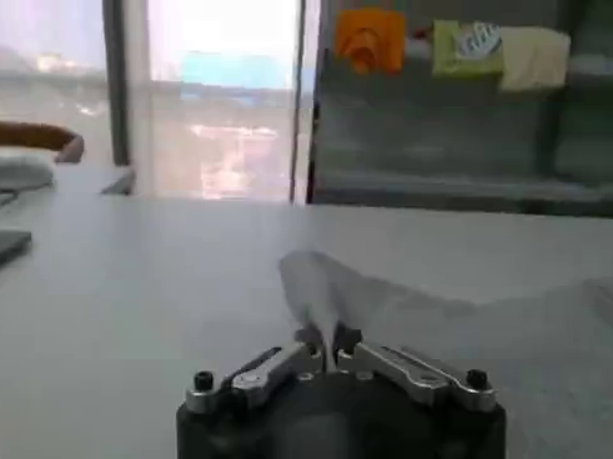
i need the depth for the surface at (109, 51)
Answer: Around 155.9 cm.
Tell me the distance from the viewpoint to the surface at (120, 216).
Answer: About 50.1 cm.
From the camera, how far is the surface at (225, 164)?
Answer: 171.3 cm.
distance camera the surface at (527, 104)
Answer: 152.5 cm, roughly.
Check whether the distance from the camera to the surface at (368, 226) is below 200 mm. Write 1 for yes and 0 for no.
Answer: 0
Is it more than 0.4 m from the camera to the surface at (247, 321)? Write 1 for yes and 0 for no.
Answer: 0
